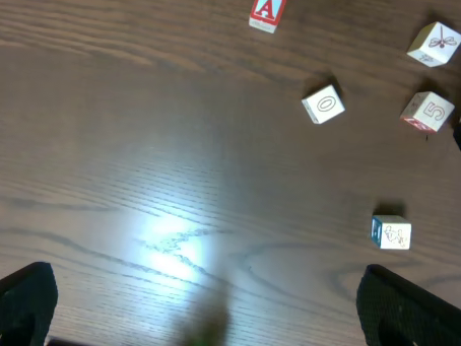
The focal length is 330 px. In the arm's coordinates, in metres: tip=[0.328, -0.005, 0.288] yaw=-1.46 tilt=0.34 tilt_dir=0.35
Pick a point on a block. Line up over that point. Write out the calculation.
Block: pixel (391, 227)
Spot straight below the gripper: (223, 160)
Gap right in the picture ≈ 0.184 m
Gap up in the picture ≈ -0.065 m
Picture right, in the arm's axes = (cos(yaw), sin(yaw)) = (cos(-1.46), sin(-1.46)) = (0.111, -0.994)
Picture up, in the arm's axes = (-sin(yaw), cos(yaw)) = (0.994, 0.111)
Move = gap right × picture right + gap up × picture up = 0.184 × (0.111, -0.994) + (-0.065) × (0.994, 0.111) = (-0.044, -0.190) m
Goal = tip + move = (0.328, -0.005) + (-0.044, -0.190) = (0.284, -0.195) m
Length of the move = √((-0.044)² + (-0.190)²) = 0.195 m
Lined up to begin with (within 0.02 m)? 0.195 ≥ 0.02, so no
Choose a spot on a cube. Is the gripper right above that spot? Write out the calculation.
Cube: pixel (437, 42)
Spot straight below the gripper: (223, 160)
Gap right in the picture ≈ 0.209 m
Gap up in the picture ≈ 0.128 m
Picture right, in the arm's axes = (cos(yaw), sin(yaw)) = (cos(-1.46), sin(-1.46)) = (0.111, -0.994)
Picture up, in the arm's axes = (-sin(yaw), cos(yaw)) = (0.994, 0.111)
Move = gap right × picture right + gap up × picture up = 0.209 × (0.111, -0.994) + 0.128 × (0.994, 0.111) = (0.150, -0.194) m
Goal = tip + move = (0.328, -0.005) + (0.150, -0.194) = (0.478, -0.199) m
Length of the move = √(0.150² + (-0.194)²) = 0.245 m
Lined up (within 0.02 m)? 0.245 ≥ 0.02, so no
